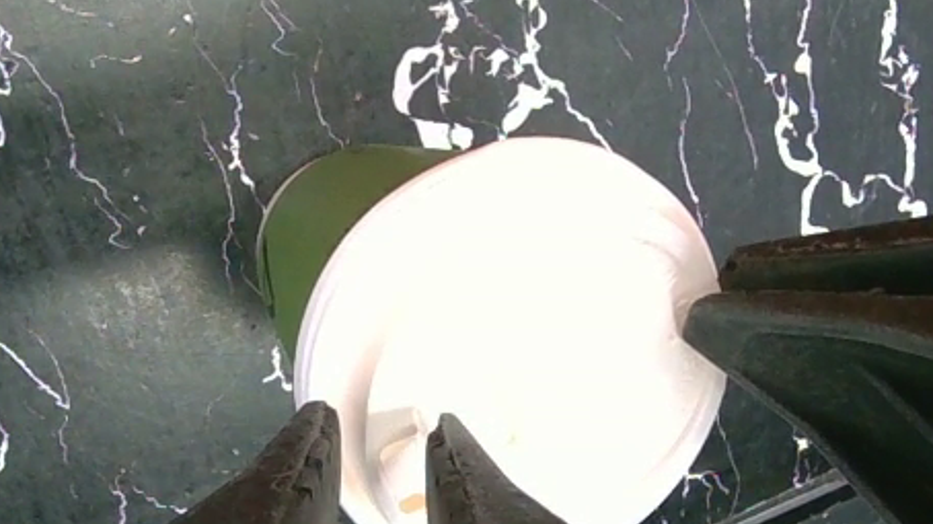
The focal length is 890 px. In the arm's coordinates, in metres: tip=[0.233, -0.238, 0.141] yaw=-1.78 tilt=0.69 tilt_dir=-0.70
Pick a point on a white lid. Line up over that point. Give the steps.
White lid: at (514, 278)
Spot straight below the gripper: (366, 409)
Offset right in the image ~ 0.028 m
Offset up in the image ~ 0.021 m
Image right, in the arm's axes = (cos(yaw), sin(yaw)) = (cos(-1.78), sin(-1.78)) = (-0.208, -0.978)
Image up, in the arm's axes = (-sin(yaw), cos(yaw)) = (0.978, -0.208)
Move = offset right * image right + offset up * image up = 0.028 * (-0.208, -0.978) + 0.021 * (0.978, -0.208) = (0.015, -0.032) m
New position = tip + move = (0.233, -0.238) + (0.015, -0.032) = (0.248, -0.270) m
Distance to move = sqrt(0.015**2 + (-0.032)**2) = 0.035 m
Lined up before the move (within 0.02 m)? 0.035 >= 0.02, so no
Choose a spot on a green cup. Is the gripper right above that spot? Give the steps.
Green cup: at (346, 179)
Spot straight below the gripper: (366, 409)
Offset right in the image ~ 0.025 m (measured parallel to the ground, though from here the point appears left of the landing spot)
Offset up in the image ~ 0.029 m
Image right, in the arm's axes = (cos(yaw), sin(yaw)) = (cos(-1.78), sin(-1.78)) = (-0.208, -0.978)
Image up, in the arm's axes = (-sin(yaw), cos(yaw)) = (0.978, -0.208)
Move = offset right * image right + offset up * image up = 0.025 * (-0.208, -0.978) + 0.029 * (0.978, -0.208) = (0.023, -0.030) m
New position = tip + move = (0.233, -0.238) + (0.023, -0.030) = (0.256, -0.268) m
Distance to move = sqrt(0.023**2 + (-0.030)**2) = 0.038 m
Lined up (within 0.02 m)? 0.038 >= 0.02, so no
